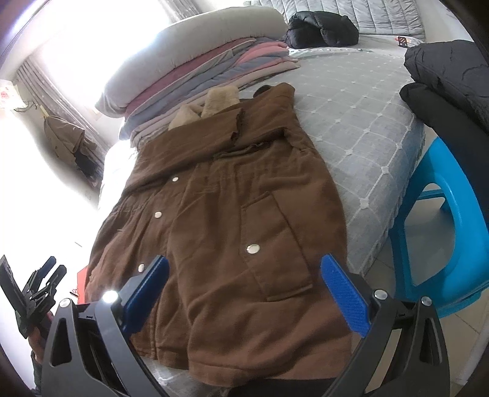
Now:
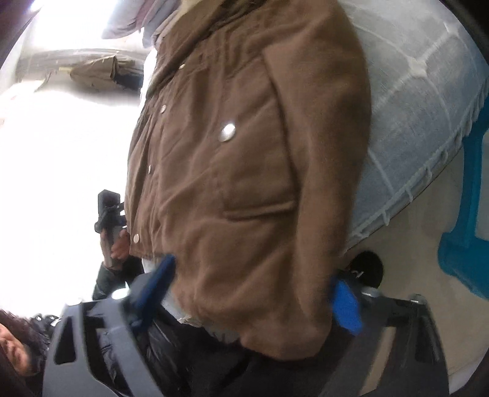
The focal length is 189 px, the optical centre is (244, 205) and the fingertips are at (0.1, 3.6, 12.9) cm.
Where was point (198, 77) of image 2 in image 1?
[208, 197]
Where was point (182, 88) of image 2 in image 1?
[190, 202]
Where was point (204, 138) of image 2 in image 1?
[226, 249]
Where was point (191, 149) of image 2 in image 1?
[215, 256]
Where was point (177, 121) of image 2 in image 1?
[190, 230]
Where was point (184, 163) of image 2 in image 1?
[211, 266]
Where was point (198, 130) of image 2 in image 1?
[217, 242]
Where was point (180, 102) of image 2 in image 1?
[189, 215]
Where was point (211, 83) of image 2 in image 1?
[222, 204]
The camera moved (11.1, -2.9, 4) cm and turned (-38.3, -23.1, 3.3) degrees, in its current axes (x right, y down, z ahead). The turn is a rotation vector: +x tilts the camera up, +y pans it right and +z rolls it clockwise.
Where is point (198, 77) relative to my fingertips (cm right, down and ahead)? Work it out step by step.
In image 1: (208, 197)
Lens distortion: too large to triangulate
Depth by eye ≈ 21.3 cm
Right of the camera ≈ -6.4 cm
Down from the camera ≈ -17.8 cm
From the fingertips = (right, down, depth) - fingertips = (-6.4, -17.8, 21.3) - (0.1, 3.6, 12.9) = (-6.5, -21.4, 8.4) cm
Between the fingers? no
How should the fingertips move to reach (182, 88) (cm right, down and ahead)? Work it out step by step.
In image 1: (190, 202)
Lens distortion: too large to triangulate
Depth by eye ≈ 23.9 cm
Right of the camera ≈ -9.6 cm
Down from the camera ≈ -18.1 cm
From the fingertips = (right, down, depth) - fingertips = (-9.6, -18.1, 23.9) - (0.1, 3.6, 12.9) = (-9.7, -21.7, 11.0) cm
Between the fingers? no
